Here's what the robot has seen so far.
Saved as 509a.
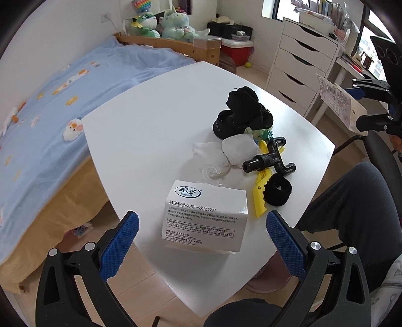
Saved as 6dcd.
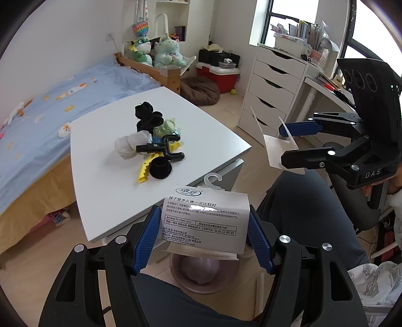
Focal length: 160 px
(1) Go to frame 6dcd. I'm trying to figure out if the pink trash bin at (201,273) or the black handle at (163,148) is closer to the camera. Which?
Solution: the black handle
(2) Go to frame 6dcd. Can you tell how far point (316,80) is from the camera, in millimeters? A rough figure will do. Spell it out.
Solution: six hundred ten millimetres
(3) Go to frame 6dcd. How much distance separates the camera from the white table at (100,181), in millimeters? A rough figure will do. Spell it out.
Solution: two hundred twenty-five millimetres
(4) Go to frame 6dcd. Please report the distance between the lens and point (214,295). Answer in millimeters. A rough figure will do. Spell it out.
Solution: four hundred eighty-four millimetres
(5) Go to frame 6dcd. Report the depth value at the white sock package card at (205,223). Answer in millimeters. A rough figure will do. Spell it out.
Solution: one hundred four millimetres
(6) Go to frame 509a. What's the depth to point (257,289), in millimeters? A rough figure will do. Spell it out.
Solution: three hundred twenty-one millimetres
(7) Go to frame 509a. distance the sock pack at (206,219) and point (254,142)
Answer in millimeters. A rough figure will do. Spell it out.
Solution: ninety-five millimetres
